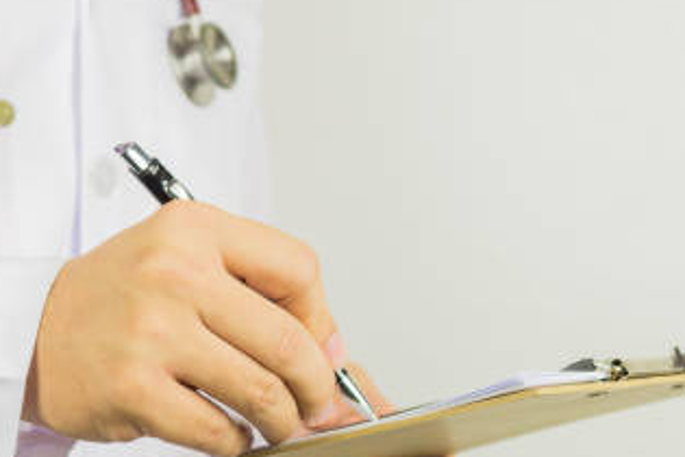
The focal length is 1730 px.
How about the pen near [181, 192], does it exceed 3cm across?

no

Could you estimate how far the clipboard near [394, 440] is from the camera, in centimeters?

about 67.9cm

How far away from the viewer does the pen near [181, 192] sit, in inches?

about 27.2in

